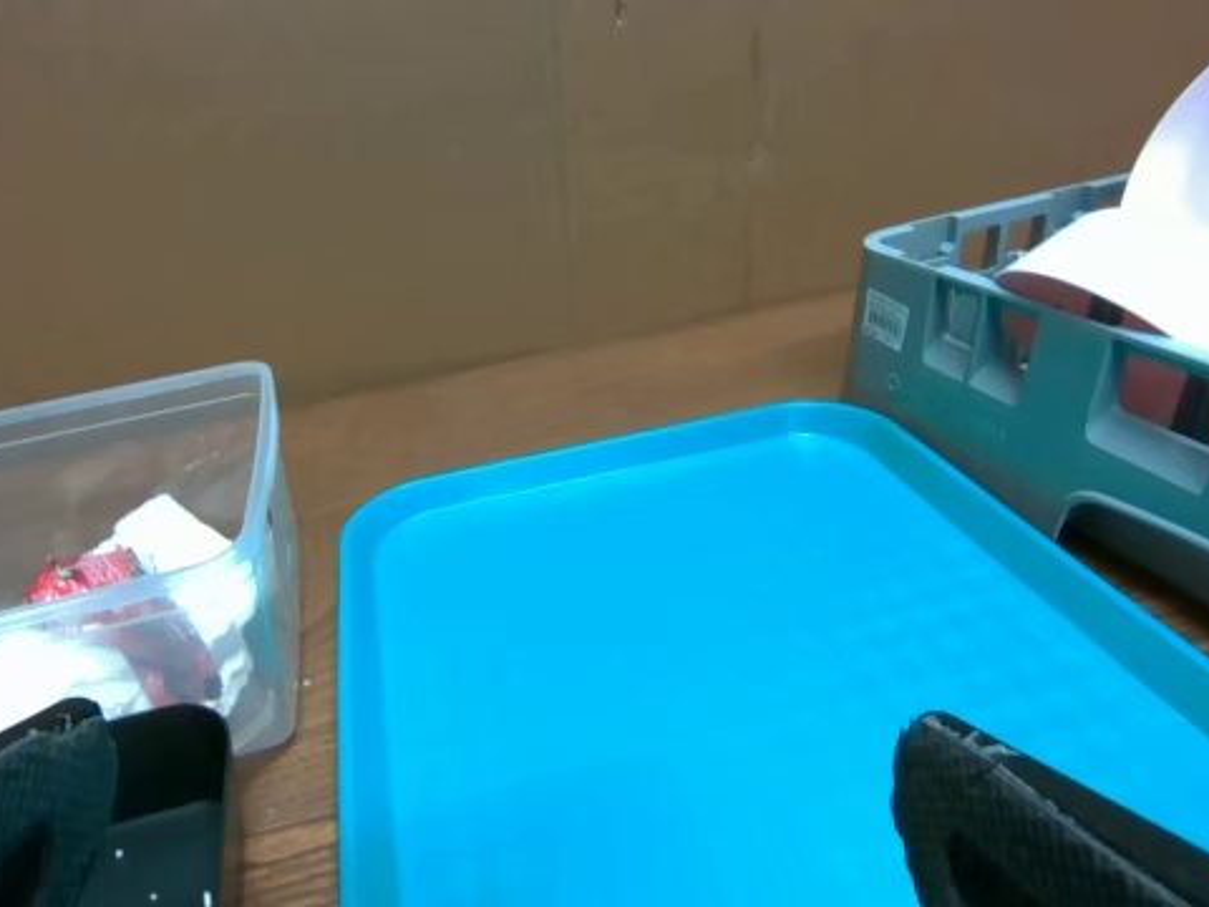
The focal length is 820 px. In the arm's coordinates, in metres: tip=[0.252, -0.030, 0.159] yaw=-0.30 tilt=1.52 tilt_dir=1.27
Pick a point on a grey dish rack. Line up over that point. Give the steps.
Grey dish rack: at (1192, 500)
Spot straight below the gripper: below the image
Gap right in the image ≈ 0.245 m
Gap up in the image ≈ 0.191 m
Image right, in the arm's axes = (cos(yaw), sin(yaw)) = (cos(-0.30), sin(-0.30)) = (0.955, -0.296)
Image up, in the arm's axes = (-sin(yaw), cos(yaw)) = (0.296, 0.955)
Move = gap right × image right + gap up × image up = 0.245 × (0.955, -0.296) + 0.191 × (0.296, 0.955) = (0.291, 0.110) m
Target = tip + move = (0.252, -0.030) + (0.291, 0.110) = (0.543, 0.080) m
Length of the move = √(0.291² + 0.110²) = 0.311 m
Lined up before moving (within 0.02 m)? 0.311 ≥ 0.02, so no
